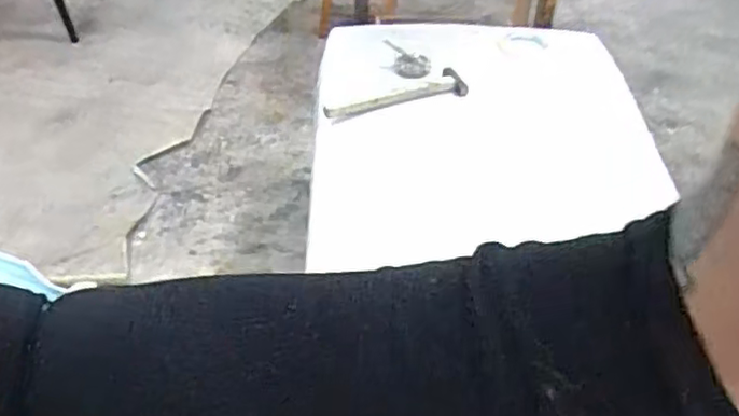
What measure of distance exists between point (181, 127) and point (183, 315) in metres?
1.945

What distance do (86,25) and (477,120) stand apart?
1.739m

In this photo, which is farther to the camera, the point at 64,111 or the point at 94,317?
the point at 64,111

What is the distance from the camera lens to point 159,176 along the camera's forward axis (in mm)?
2138

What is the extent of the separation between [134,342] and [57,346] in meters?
0.024

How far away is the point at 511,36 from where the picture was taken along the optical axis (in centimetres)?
132.0

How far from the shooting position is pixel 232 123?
2.230 m

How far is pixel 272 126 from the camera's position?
7.168 feet

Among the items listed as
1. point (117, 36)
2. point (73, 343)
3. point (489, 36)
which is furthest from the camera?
point (117, 36)

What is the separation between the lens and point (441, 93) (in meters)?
1.183

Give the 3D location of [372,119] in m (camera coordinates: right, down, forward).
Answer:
(0.004, -0.142, 1.180)

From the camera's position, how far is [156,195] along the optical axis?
6.958 ft

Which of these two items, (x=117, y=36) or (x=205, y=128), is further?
(x=117, y=36)

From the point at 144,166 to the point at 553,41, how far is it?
1277 mm

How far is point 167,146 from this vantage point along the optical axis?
2.080m

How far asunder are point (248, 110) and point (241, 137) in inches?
3.50

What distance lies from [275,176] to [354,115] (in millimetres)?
946

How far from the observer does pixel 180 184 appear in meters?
2.097

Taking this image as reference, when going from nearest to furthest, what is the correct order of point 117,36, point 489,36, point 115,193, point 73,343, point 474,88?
point 73,343, point 474,88, point 489,36, point 115,193, point 117,36

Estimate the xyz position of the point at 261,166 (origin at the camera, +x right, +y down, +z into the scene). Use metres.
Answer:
(-0.305, -0.117, 2.078)

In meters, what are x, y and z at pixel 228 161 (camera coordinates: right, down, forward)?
(-0.414, -0.138, 2.176)

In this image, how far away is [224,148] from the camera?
7.192 ft
